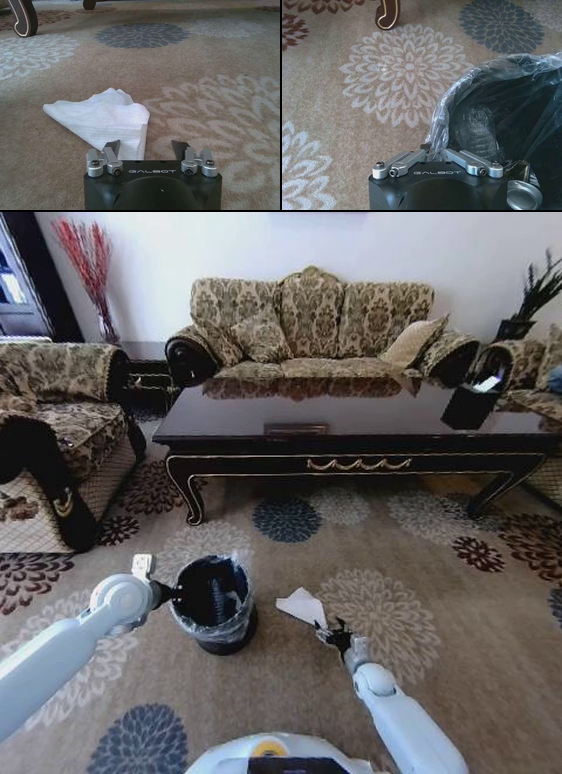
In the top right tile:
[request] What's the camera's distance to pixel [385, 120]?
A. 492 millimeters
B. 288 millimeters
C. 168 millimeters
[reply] A
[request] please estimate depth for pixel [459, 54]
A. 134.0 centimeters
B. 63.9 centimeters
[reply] B
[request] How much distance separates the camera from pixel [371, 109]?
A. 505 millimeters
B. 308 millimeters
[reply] A
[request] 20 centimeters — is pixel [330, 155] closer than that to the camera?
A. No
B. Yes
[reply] A
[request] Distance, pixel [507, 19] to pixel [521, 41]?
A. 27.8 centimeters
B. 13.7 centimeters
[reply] B
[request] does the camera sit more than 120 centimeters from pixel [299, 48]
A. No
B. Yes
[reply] A
